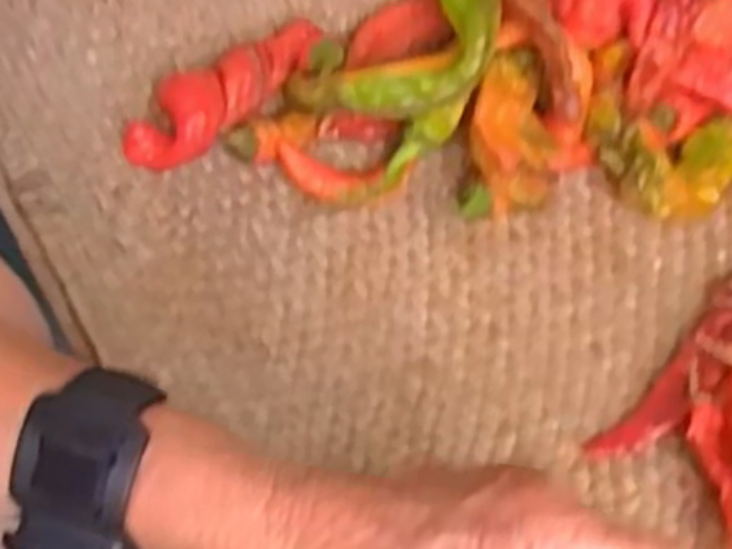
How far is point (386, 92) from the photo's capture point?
1.730ft

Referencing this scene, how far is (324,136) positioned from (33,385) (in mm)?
254

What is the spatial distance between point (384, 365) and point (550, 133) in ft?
0.474

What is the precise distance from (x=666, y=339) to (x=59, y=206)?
278mm

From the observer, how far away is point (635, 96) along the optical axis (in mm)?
584

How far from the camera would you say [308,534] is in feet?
1.026

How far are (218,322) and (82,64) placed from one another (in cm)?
14.2

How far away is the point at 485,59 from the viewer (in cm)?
53.9

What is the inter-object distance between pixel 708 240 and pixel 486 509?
311 mm

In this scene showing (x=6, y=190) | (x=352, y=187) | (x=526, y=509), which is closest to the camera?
(x=526, y=509)

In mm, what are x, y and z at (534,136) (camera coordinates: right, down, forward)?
(81, -67, 562)

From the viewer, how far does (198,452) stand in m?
0.326

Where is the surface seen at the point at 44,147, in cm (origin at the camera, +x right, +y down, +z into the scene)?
(-14.2, -5.6, 49.5)

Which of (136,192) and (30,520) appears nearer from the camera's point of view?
(30,520)

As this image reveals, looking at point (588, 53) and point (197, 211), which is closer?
point (197, 211)

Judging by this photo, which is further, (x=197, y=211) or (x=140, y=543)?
(x=197, y=211)

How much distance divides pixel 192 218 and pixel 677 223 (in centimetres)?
24.0

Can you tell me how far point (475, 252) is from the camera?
1.816 feet

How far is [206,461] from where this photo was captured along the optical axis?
1.059 feet

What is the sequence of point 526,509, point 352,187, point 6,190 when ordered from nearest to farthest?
point 526,509 < point 6,190 < point 352,187

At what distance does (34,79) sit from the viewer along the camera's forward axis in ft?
1.677

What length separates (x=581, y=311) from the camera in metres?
0.544

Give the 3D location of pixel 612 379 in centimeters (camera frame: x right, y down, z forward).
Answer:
(10.8, 4.6, 52.6)
